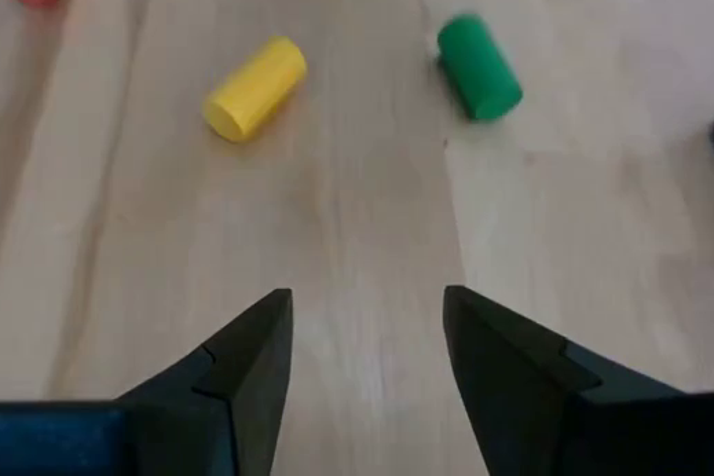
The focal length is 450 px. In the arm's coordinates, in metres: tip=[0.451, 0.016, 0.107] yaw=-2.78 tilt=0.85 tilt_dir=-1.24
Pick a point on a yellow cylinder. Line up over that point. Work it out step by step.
Yellow cylinder: at (242, 103)
Where the gripper would land: (336, 382)
Error right in the image ~ -0.051 m
Error up in the image ~ 0.135 m
Image right, in the arm's axes = (cos(yaw), sin(yaw)) = (cos(-2.78), sin(-2.78)) = (-0.935, -0.354)
Image up, in the arm's axes = (-sin(yaw), cos(yaw)) = (0.354, -0.935)
Move = error right * image right + error up * image up = -0.051 * (-0.935, -0.354) + 0.135 * (0.354, -0.935) = (0.095, -0.108) m
New position = tip + move = (0.451, 0.016) + (0.095, -0.108) = (0.546, -0.092) m
Length of the move = sqrt(0.095**2 + (-0.108)**2) = 0.144 m
Already lined up (within 0.02 m)? 0.144 >= 0.02, so no
